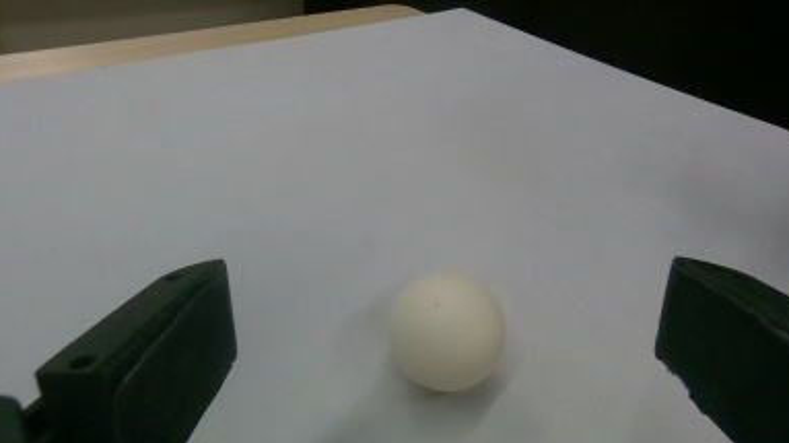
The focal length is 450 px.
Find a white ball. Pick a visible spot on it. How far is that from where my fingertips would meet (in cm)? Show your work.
Where the fingertips would meet: at (438, 277), depth: about 11.4 cm
White ball: at (446, 324), depth: about 13.6 cm
Ahead = object depth - fingertip depth = 13.6 - 11.4 = 2.2 cm
Right of the fingertips: about 0.4 cm
Down from the fingertips: about 1.6 cm
Straight-line distance = sqrt(ahead^2 + right^2 + down^2) = sqrt(2.2^2 + 0.4^2 + 1.6^2) = 2.7 cm
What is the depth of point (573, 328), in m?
0.19
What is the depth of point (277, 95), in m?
0.31
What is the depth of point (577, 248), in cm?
23.0
